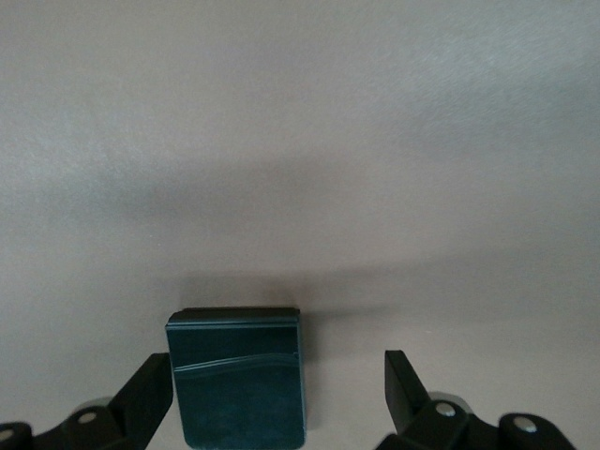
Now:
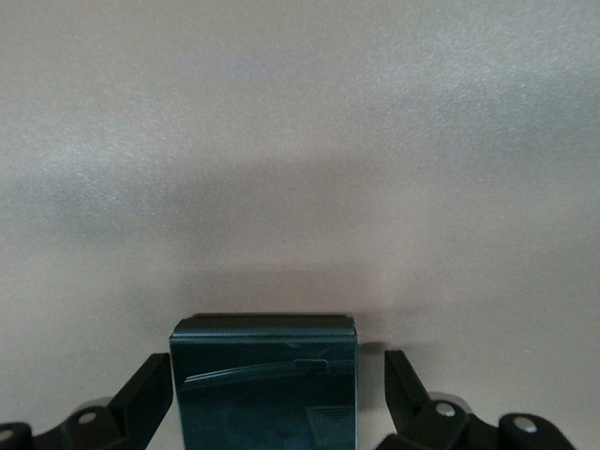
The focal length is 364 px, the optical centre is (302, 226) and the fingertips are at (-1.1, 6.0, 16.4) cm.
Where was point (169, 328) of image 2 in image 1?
[164, 320]
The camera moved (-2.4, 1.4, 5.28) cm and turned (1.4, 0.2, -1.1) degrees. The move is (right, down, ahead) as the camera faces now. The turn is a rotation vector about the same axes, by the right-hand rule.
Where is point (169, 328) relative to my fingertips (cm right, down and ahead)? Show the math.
In image 1: (164, 320)
Lens distortion: small
Without the rotation = (164, 320) rotated by (-1.4, -0.2, 1.1) degrees = (160, 327)
Shift in x = 160 - 169 = -9 px, too small to triangulate
Depth by eye: about 15.5 cm
Right of the camera = (x - centre x) * depth / focal length = (169 - 302) * 15.5 / 364 = -5.7 cm
Down from the camera = (y - centre y) * depth / focal length = (328 - 226) * 15.5 / 364 = 4.3 cm
Offset = (right, down, depth) - fingertips = (-5.7, 4.3, 15.5) - (-1.1, 6.0, 16.4) = (-4.6, -1.7, -0.9) cm
Is that point where the fingertips would close? maybe
